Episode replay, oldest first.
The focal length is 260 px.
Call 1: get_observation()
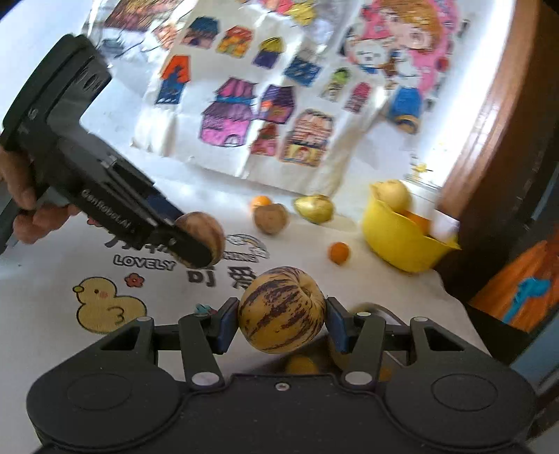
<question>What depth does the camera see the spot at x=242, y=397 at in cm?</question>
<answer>roughly 4.8 centimetres</answer>
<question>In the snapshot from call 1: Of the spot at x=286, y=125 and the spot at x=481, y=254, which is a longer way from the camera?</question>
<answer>the spot at x=481, y=254</answer>
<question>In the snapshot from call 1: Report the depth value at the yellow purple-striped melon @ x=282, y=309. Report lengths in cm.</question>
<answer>roughly 11.9 centimetres</answer>
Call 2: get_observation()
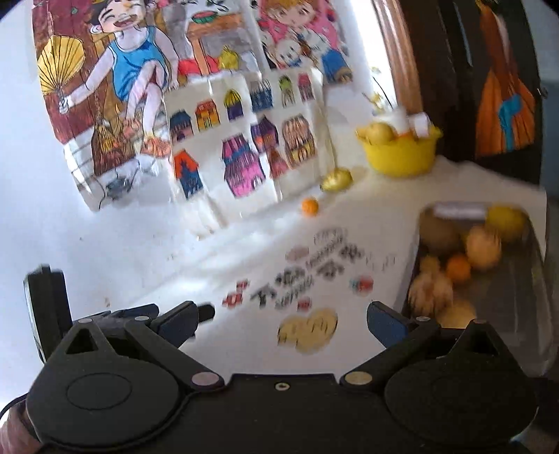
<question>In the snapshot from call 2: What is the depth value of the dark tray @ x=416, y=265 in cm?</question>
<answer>roughly 30.5 centimetres</answer>
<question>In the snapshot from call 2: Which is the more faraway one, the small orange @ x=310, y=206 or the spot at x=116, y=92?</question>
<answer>the small orange @ x=310, y=206</answer>
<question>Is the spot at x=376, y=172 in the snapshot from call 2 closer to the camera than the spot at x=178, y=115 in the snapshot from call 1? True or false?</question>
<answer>false</answer>
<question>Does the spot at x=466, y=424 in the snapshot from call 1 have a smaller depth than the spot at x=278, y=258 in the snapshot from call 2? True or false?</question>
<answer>true</answer>
